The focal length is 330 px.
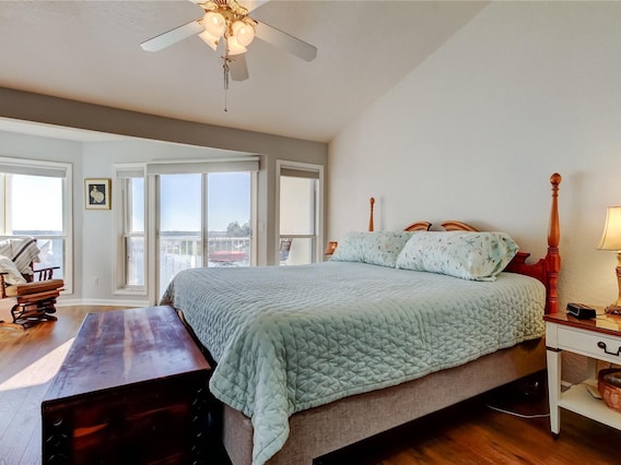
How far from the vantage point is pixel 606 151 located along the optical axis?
2045mm

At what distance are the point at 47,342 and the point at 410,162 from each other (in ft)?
12.9

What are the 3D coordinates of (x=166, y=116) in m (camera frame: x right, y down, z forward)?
(-1.51, -1.23, 3.54)

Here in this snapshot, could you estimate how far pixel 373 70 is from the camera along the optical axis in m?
3.28

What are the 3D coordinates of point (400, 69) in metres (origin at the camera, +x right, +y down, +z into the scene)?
(0.90, -1.63, 3.32)

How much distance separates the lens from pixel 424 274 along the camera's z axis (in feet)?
7.77

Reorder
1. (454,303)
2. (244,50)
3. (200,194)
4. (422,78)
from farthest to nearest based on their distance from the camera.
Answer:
(200,194) > (422,78) > (244,50) > (454,303)

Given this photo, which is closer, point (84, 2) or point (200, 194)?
point (84, 2)

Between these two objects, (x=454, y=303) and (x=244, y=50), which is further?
(x=244, y=50)

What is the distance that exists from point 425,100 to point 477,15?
75 centimetres

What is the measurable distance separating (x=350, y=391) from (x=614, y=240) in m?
1.62

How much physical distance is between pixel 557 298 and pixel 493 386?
2.56 feet

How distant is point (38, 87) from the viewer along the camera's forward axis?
2.84 meters

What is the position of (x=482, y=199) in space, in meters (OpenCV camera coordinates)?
(1.43, -0.28, 2.75)

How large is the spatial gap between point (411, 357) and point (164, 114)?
334 centimetres

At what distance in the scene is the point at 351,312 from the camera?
54.0 inches

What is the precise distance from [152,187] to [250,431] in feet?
13.5

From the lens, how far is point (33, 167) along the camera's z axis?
4.45 metres

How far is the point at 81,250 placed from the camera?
4.78 meters

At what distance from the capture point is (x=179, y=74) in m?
2.97

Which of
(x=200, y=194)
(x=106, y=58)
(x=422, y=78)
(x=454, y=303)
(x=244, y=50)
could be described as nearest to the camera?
(x=454, y=303)

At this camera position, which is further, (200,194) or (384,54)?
(200,194)

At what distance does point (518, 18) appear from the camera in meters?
2.50
